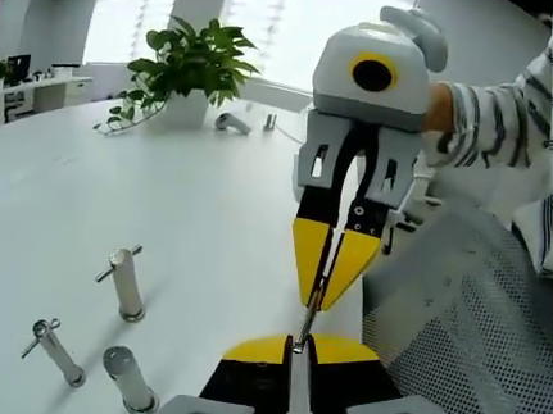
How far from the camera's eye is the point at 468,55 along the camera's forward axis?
1.637 metres

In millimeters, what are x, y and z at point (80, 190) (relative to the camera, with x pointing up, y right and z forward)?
(29, -313, 348)

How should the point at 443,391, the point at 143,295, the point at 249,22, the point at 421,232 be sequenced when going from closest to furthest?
the point at 443,391
the point at 143,295
the point at 421,232
the point at 249,22

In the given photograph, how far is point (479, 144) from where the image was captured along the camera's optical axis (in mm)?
229

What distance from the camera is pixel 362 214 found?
0.479 feet

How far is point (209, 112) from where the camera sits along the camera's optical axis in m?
1.119

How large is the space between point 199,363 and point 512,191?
2.610 m

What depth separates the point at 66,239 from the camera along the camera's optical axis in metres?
0.250

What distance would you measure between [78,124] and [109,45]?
3140 mm

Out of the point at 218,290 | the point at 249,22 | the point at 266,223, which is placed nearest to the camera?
the point at 218,290

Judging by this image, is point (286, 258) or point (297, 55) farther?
point (297, 55)

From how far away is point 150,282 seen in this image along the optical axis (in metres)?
0.240

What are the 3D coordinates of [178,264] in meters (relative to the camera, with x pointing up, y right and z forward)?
(-0.061, -0.105, 0.273)

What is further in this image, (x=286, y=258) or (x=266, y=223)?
(x=266, y=223)

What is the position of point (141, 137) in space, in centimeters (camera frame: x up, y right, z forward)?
(18.1, -35.3, 63.1)

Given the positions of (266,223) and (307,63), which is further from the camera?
(307,63)

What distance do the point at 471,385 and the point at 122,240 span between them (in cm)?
37.1

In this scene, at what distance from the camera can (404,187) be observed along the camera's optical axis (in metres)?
0.150

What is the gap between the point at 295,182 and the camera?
168 millimetres

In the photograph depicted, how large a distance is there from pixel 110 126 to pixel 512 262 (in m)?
0.886

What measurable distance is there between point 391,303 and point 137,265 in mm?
286

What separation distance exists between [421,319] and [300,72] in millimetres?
2369

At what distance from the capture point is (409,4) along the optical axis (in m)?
1.685
